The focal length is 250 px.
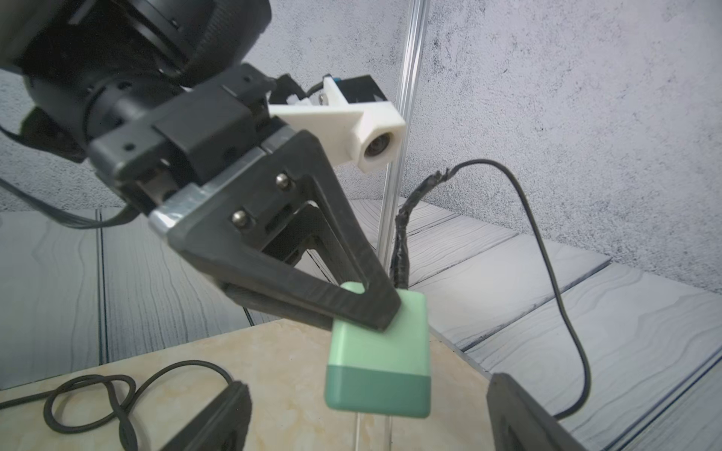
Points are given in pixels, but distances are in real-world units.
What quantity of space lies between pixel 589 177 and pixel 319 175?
453mm

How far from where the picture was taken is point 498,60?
0.471m

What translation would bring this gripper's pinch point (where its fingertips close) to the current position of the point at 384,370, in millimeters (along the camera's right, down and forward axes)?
(10, -5, 0)

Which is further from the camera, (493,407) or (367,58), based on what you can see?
(367,58)

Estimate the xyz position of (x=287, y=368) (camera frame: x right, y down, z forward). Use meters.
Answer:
(-0.115, 0.197, 0.417)

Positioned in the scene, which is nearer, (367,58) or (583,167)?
(583,167)

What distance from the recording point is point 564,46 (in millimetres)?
390

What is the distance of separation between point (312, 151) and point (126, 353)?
0.525m

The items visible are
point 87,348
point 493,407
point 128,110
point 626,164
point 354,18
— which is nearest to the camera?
point 493,407

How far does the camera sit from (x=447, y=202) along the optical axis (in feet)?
1.909

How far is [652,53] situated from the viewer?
1.054ft

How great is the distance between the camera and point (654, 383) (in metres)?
0.313

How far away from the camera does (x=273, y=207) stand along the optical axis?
9.7 centimetres

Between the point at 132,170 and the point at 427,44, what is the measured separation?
2.316 ft

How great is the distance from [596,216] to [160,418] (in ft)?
2.132

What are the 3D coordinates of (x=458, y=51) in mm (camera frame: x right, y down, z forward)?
(215, -375, 535)

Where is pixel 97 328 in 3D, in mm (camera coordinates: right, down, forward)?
(-417, 130, 403)

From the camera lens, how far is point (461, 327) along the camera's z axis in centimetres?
54.1

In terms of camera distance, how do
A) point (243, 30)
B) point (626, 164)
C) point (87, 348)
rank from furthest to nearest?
point (87, 348) → point (626, 164) → point (243, 30)

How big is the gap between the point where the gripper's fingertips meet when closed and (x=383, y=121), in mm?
121

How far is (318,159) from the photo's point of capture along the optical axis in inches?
4.16

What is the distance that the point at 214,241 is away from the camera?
0.083 metres

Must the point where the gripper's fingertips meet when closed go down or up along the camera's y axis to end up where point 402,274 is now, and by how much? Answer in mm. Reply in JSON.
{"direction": "up", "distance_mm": 37}

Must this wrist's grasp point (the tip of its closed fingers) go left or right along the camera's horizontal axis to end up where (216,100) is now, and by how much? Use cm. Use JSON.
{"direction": "left", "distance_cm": 5.2}

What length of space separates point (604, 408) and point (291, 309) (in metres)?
0.482

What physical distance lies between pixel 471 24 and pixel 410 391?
2.134ft

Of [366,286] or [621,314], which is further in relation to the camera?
[621,314]
